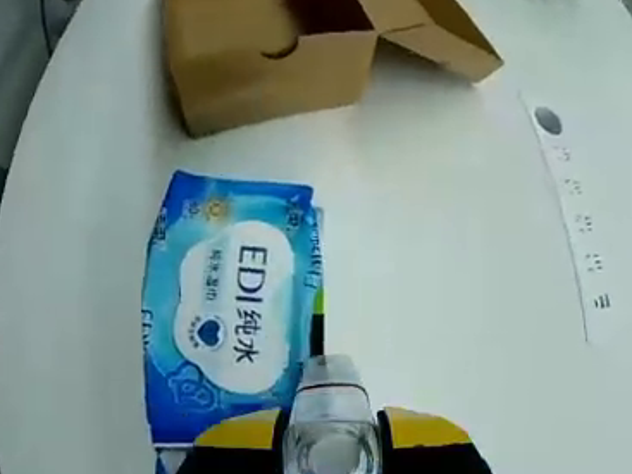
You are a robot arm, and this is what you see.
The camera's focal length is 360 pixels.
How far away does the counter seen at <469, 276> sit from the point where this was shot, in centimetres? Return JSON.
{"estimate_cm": 27.5}
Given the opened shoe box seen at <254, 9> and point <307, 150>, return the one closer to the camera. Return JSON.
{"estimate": "point <307, 150>"}
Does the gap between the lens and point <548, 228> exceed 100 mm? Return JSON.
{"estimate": true}
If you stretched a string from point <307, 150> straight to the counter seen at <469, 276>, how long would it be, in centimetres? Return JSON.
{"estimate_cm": 17.0}
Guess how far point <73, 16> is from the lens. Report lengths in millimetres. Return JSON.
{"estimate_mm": 357}
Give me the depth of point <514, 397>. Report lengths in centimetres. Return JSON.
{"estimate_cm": 24.5}
